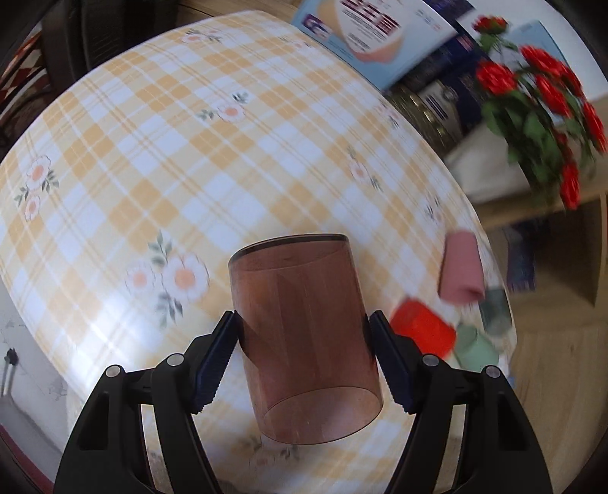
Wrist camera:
Pixel (262, 172) is at a depth of 21.4 centimetres.
The camera sees pixel (449, 294) at a depth of 30.9 centimetres.
In the real scene, pixel (262, 172) and pixel (287, 398) are separated by 19.3 centimetres, point to point.
Comparing pixel (225, 227) and pixel (417, 239), the more distant object is pixel (417, 239).
Measured from the camera, pixel (287, 398) is 8.0 centimetres away.
Measured from the camera, pixel (463, 296) is 30.0 centimetres away.
The distance separating pixel (417, 239) and pixel (449, 294) is roughly 10.8 centimetres.
The estimated distance from pixel (225, 227) to pixel (395, 302) is 20.7 centimetres.
